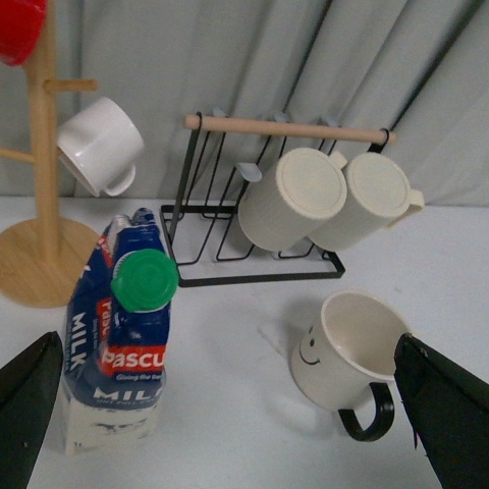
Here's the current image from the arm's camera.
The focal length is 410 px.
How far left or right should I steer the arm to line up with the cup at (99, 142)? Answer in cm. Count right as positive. -8.3
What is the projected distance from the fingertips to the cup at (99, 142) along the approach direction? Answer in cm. 28.0
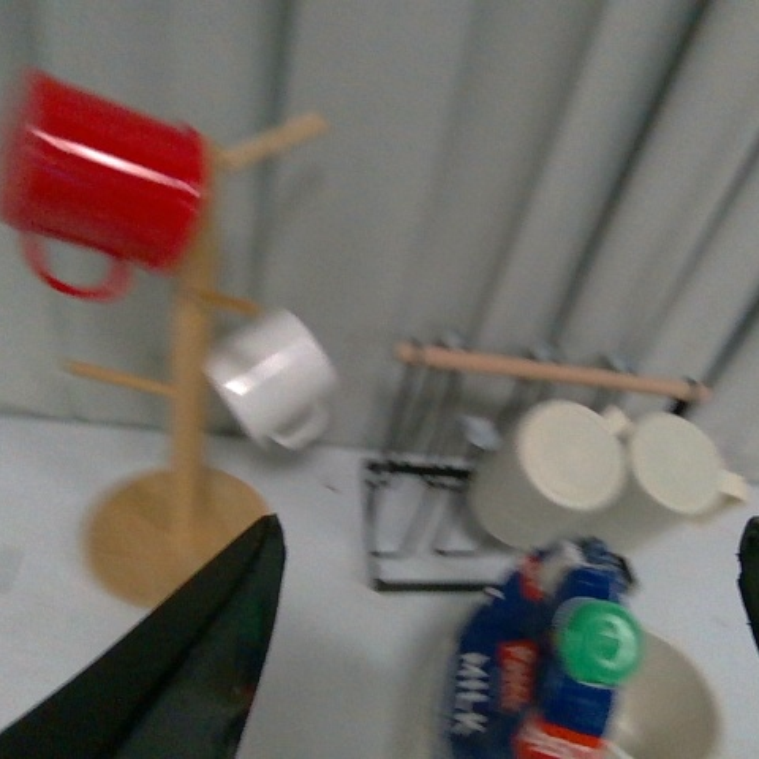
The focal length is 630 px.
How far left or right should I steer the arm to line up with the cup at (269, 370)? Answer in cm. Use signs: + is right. -11.5
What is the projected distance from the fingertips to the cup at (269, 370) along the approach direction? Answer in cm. 26.5
